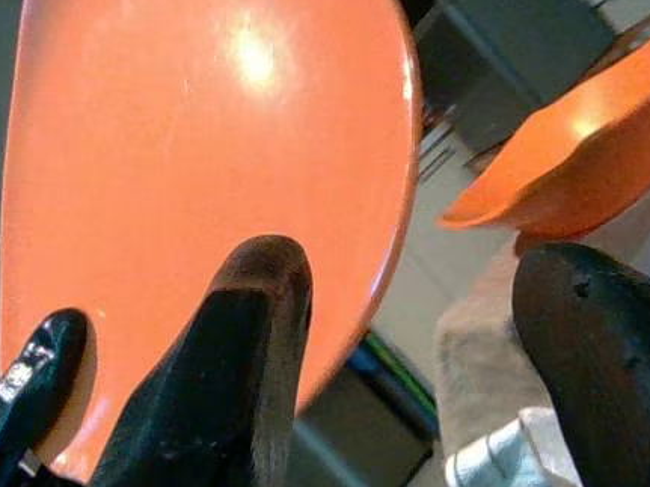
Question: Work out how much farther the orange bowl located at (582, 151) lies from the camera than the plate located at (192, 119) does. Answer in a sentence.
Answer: Along the optical axis, the orange bowl located at (582, 151) is offset behind the plate located at (192, 119) by 11.5 cm.

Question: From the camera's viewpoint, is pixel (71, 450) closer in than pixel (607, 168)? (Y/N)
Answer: Y

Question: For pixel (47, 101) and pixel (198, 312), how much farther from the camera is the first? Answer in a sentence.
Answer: Taking pixel (198, 312) as the reference, pixel (47, 101) is farther away by 19.5 cm.

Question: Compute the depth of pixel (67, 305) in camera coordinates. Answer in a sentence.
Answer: The z-distance from the camera to pixel (67, 305) is 26.6 cm.

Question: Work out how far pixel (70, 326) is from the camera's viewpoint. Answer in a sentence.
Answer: The estimated depth of pixel (70, 326) from the camera is 25.6 cm.

